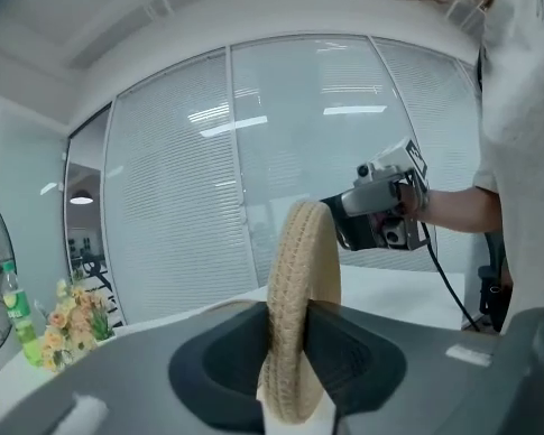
1. i need the depth for the surface at [315, 159]
The depth is 33.4 inches.
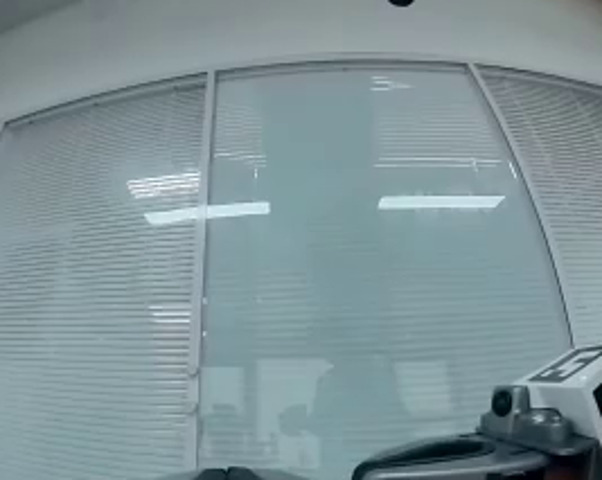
2. i need the depth for the surface at [28, 183]
The depth is 45.1 inches.
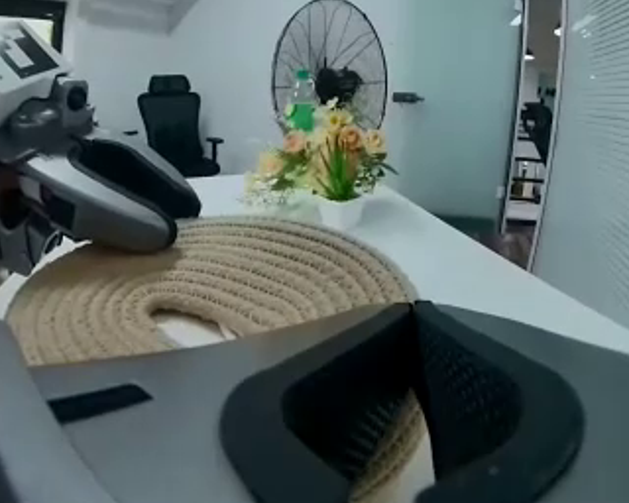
3. i need the depth for the surface at [398, 140]
The depth is 79.5 inches.
